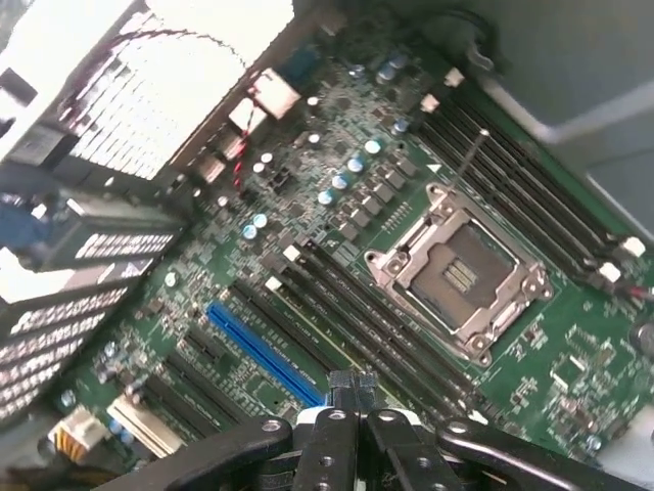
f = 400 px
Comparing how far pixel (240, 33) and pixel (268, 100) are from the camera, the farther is pixel (268, 100).
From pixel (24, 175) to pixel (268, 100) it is 13 cm.
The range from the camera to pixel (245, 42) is 19 cm.
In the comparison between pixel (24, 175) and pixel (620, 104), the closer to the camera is pixel (24, 175).
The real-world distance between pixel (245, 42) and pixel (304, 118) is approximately 7 cm.
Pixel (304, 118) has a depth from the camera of 24 cm.
